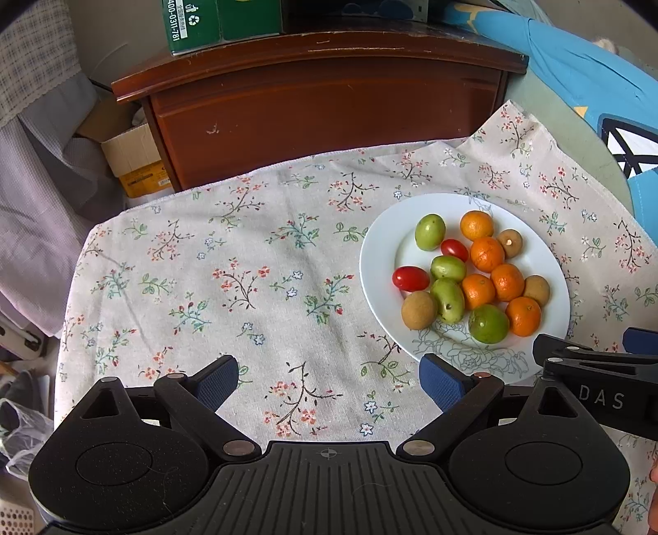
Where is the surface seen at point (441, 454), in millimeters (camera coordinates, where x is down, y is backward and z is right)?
(38, -58, 25)

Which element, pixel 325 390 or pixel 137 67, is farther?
pixel 137 67

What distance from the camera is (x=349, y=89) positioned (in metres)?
0.29

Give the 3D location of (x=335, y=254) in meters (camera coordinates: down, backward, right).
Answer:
(-0.027, -0.278, 0.005)

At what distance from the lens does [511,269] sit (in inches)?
8.80

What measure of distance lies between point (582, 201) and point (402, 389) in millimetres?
289

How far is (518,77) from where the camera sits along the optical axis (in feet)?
0.94

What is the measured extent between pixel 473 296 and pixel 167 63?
0.35 meters

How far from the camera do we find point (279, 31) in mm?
213

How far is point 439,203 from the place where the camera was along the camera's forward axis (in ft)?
0.98

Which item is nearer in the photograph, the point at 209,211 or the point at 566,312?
the point at 566,312

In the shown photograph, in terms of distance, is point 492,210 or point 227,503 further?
point 492,210

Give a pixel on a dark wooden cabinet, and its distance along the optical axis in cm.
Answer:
[320, 102], 29.9 cm

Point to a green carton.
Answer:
(193, 24)

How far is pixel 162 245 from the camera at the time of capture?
29.2 cm

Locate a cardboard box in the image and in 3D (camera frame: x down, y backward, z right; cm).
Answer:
(130, 156), at (-20.7, -38.9, -32.2)

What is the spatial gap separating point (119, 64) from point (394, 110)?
2.094 ft

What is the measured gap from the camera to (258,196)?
0.32 m

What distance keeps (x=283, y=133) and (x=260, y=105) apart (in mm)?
45

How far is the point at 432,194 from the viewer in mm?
303
